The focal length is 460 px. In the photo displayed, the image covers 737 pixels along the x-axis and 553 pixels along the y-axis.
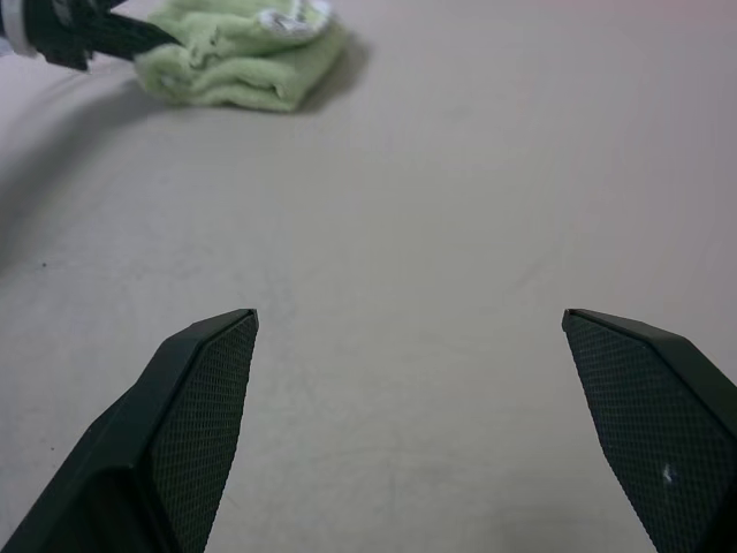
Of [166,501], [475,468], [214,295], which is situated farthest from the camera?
[214,295]

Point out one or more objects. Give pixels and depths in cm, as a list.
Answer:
- towel (237,58): 33.6 cm

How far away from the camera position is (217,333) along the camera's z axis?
0.082m

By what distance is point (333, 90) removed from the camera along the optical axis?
1.161ft

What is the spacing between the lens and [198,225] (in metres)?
0.270

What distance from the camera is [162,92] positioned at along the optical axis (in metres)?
0.365

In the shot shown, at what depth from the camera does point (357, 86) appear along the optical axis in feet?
1.150

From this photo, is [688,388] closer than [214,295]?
Yes

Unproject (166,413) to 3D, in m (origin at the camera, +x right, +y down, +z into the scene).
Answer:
(-0.026, 0.018, 0.061)

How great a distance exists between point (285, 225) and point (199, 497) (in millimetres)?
198

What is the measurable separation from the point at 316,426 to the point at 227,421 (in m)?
0.108

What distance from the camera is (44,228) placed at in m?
0.295

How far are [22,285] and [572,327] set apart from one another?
0.960 feet

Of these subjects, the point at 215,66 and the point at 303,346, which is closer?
the point at 303,346

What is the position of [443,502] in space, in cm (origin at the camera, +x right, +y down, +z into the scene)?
(2.8, 7.7, 15.5)

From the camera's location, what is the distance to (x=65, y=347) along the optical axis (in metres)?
0.229

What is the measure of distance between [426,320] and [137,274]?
0.537 ft

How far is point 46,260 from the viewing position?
0.273 metres
